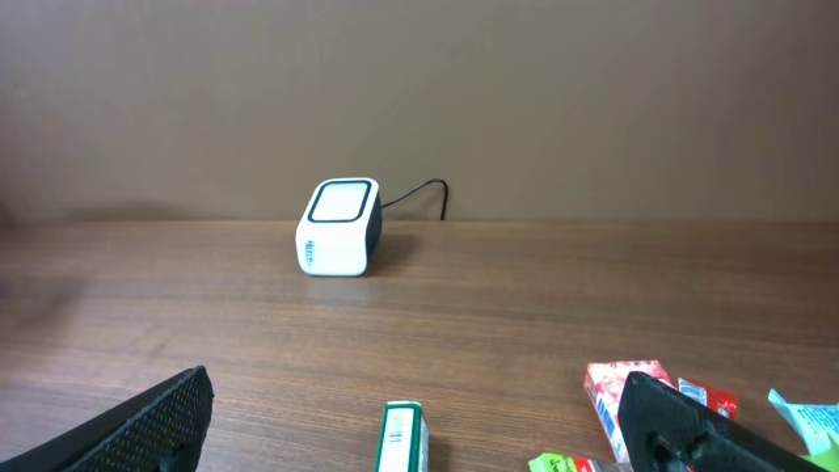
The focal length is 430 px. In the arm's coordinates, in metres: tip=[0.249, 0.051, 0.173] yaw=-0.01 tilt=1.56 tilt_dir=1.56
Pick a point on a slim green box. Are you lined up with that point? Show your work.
Slim green box: pixel (403, 438)
Spot straight below the gripper: below the picture
Error right in the picture ≈ -0.022 m
Error up in the picture ≈ 0.114 m
Picture right, in the arm's axes = (cos(yaw), sin(yaw)) = (cos(-0.01), sin(-0.01)) = (1.000, -0.010)
Picture up, in the arm's axes = (-sin(yaw), cos(yaw)) = (0.010, 1.000)
Move = error right × picture right + error up × picture up = -0.022 × (1.000, -0.010) + 0.114 × (0.010, 1.000) = (-0.021, 0.114) m
New position = tip + move = (0.249, 0.051) + (-0.021, 0.114) = (0.228, 0.165) m
Length of the move = √((-0.021)² + 0.114²) = 0.116 m
Lined up (within 0.02 m)? 0.116 ≥ 0.02, so no
